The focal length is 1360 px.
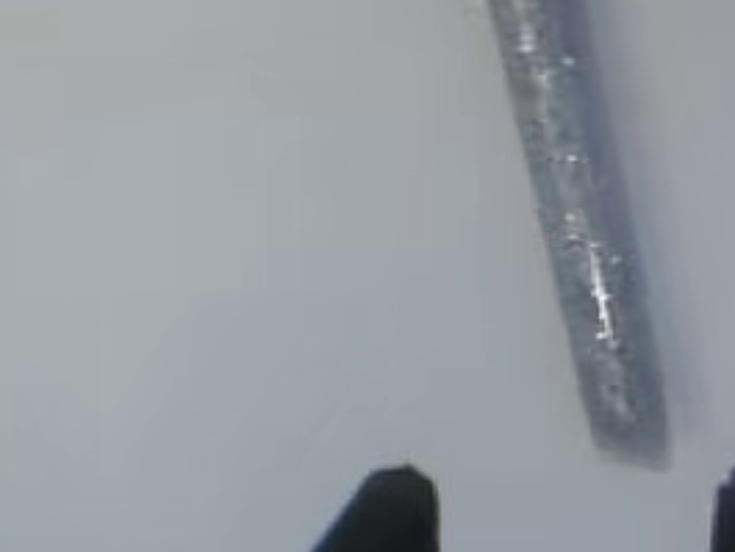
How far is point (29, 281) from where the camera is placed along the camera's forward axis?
25.3 centimetres

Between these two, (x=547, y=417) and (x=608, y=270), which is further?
(x=547, y=417)

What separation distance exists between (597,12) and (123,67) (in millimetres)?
80

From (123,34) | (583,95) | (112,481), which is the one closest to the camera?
(583,95)

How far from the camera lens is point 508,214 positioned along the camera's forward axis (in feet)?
0.745

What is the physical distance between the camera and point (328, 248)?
0.779 ft

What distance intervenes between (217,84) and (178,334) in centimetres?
4.7

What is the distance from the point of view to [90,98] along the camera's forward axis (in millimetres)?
237

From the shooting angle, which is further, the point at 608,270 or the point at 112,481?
the point at 112,481

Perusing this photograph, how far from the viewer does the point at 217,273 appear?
0.244 metres

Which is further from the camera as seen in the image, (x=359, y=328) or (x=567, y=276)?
(x=359, y=328)

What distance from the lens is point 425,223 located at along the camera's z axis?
0.759ft

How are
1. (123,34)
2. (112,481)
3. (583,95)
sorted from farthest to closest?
(112,481), (123,34), (583,95)

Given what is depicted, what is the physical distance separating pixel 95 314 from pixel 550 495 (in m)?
0.087

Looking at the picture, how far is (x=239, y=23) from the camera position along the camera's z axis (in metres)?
0.225

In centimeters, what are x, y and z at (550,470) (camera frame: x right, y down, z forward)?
(3.3, 3.5, 24.4)

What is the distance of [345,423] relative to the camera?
9.84 inches

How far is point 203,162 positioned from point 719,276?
0.293 feet

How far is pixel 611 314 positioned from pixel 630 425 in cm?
2.0

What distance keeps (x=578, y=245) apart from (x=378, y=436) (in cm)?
5.7

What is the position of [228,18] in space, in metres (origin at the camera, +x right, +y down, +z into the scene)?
(-0.022, -0.042, 0.225)

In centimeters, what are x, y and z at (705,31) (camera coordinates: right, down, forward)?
(5.3, -3.8, 20.8)

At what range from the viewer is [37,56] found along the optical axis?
236 millimetres
